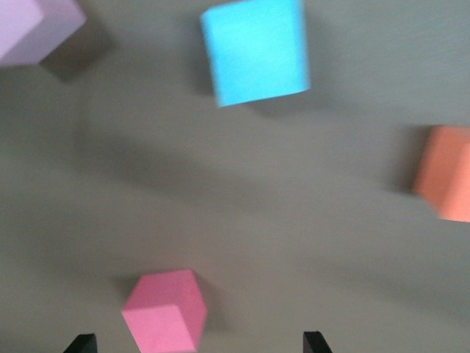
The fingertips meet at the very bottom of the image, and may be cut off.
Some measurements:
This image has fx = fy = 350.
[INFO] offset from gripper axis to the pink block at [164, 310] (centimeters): 4.3 left, 5.1 down
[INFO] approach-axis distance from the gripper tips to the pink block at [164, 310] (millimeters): 154
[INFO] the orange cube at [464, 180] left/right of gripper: right
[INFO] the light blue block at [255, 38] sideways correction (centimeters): 3.1 right
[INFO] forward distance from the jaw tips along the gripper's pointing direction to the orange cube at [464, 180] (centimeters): 8.4
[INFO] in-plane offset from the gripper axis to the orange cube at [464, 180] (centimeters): 17.8 right, 7.0 up
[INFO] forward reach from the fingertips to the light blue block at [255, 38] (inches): 2.9
